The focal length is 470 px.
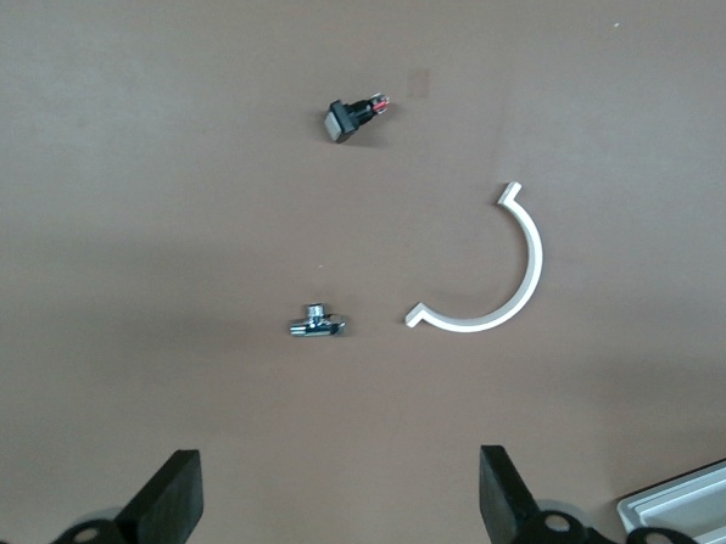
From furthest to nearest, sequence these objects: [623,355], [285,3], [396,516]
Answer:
[396,516] → [623,355] → [285,3]

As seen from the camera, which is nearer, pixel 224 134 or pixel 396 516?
pixel 224 134

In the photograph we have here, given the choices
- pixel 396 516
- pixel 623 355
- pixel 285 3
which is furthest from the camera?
pixel 396 516

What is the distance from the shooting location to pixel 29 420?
1.868 feet

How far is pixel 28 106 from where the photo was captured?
0.507 m

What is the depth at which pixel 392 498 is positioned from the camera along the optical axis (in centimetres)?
58.3

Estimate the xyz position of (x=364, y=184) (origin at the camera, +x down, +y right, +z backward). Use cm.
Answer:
(-9.6, 0.2, -51.8)

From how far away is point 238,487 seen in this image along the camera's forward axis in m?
0.583

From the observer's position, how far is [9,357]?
0.555m

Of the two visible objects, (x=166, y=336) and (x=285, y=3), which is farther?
(x=166, y=336)

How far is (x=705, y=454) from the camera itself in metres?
0.569

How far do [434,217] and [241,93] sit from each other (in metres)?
0.244

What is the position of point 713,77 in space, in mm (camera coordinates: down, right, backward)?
(-208, 373, -495)

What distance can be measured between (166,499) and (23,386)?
566mm

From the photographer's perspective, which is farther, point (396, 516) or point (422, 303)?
point (396, 516)

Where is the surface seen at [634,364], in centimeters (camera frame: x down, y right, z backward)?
(11.0, 32.3, -55.0)

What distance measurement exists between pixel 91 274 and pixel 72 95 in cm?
19.3

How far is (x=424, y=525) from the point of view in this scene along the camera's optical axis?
0.590 m

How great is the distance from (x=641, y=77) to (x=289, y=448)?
0.578m

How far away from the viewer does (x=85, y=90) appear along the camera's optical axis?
50.4 centimetres

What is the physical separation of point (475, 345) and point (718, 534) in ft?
1.123

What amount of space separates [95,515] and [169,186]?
42.5cm

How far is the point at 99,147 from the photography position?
514mm
